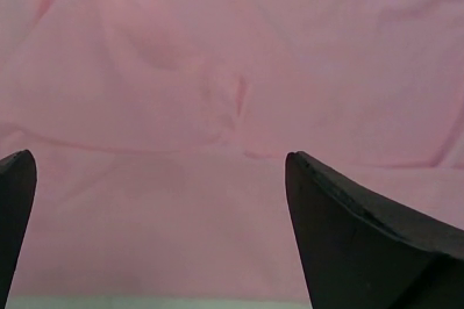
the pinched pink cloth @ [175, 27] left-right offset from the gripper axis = 1 mm to the right
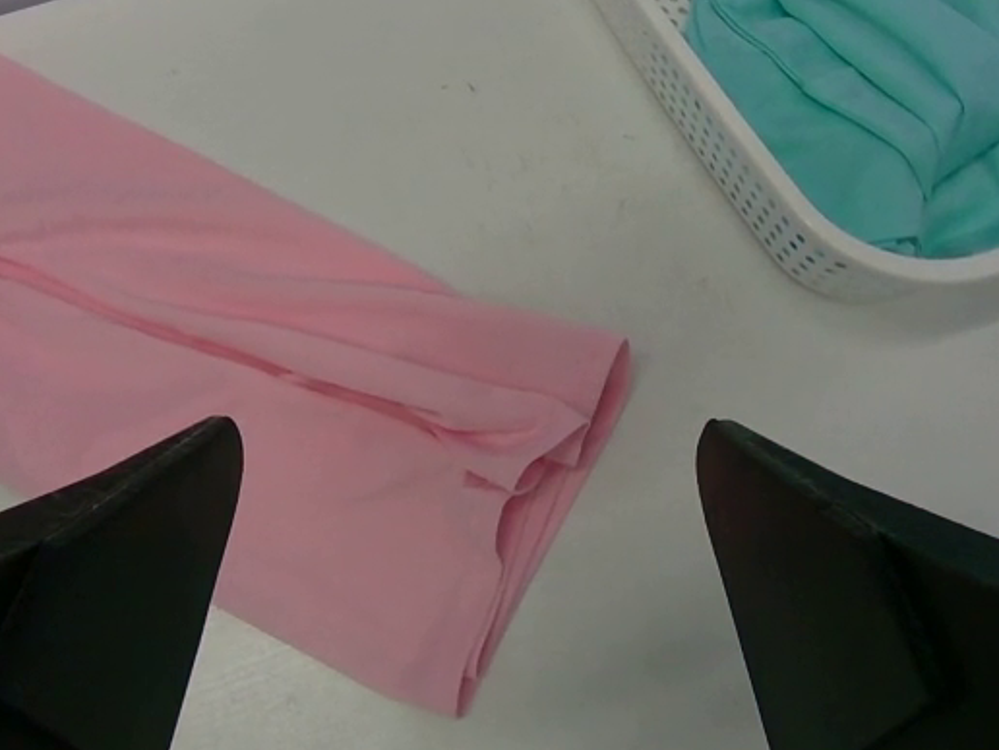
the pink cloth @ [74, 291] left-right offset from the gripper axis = 229 mm to the left
